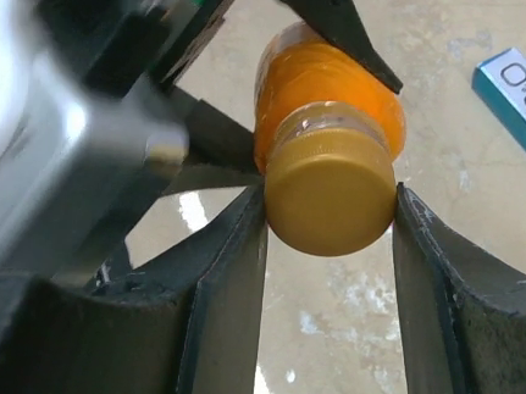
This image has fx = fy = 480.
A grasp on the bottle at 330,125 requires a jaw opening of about 6 centimetres.
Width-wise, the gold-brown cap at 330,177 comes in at 4 centimetres.
